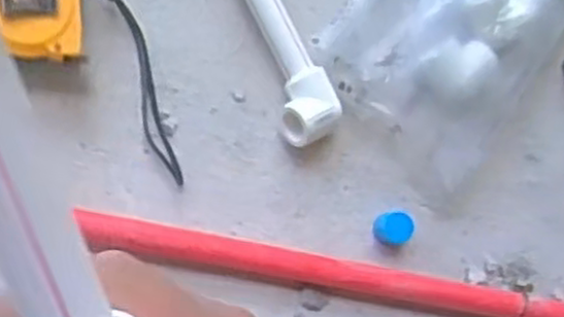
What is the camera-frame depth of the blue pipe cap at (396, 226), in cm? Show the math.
Opposite edges: (372, 229), (415, 229)
Real size parallel to the image plane ≈ 3.0 cm
Size in pixels = 415 - 372 = 43 px
Focal length ≈ 770 px
Distance from the camera = focal length * real size / size in pixels = 770 * 3.0 / 43 = 53.7 cm
